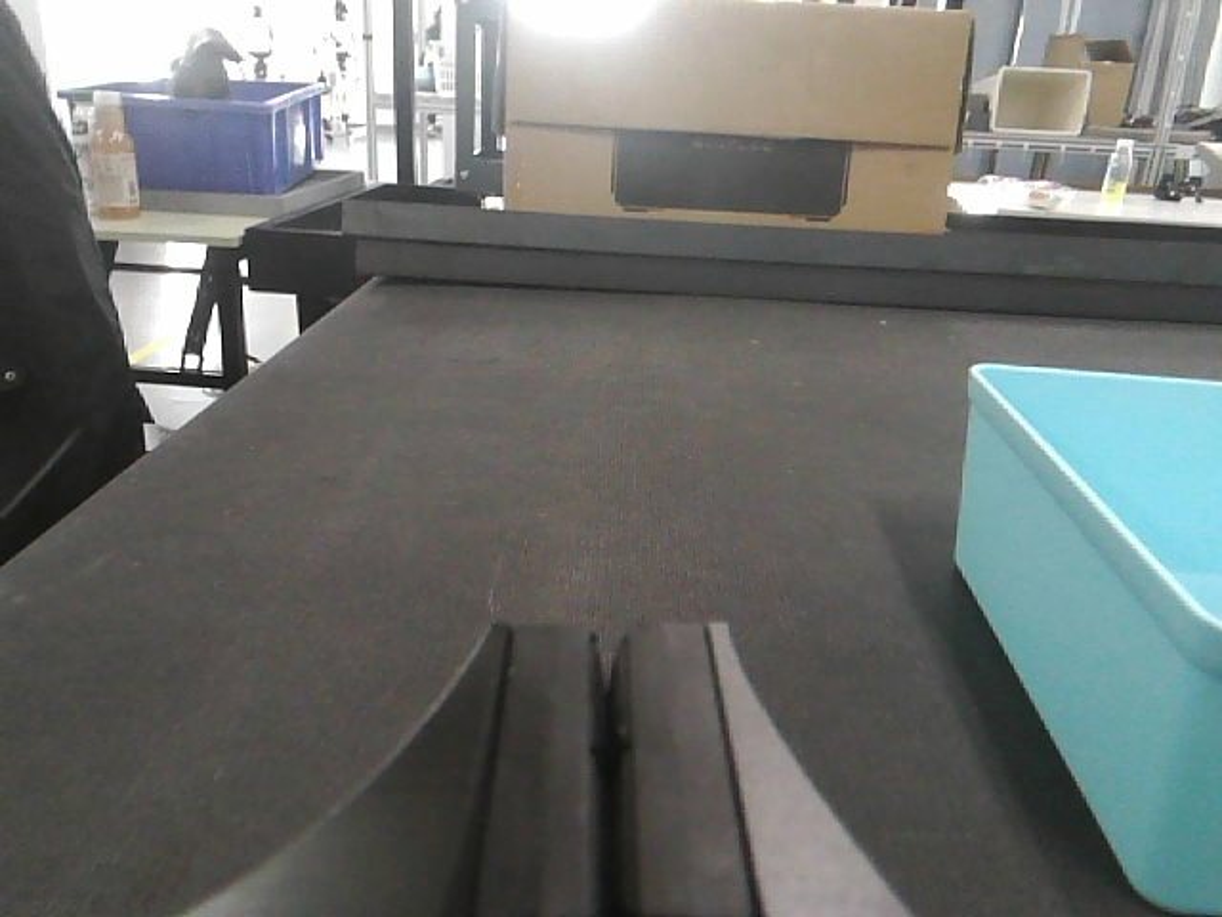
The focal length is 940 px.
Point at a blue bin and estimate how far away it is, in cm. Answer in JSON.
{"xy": [252, 142], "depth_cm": 147.2}
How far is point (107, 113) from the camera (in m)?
1.359
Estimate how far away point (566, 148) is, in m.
0.962
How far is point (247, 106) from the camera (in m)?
1.445
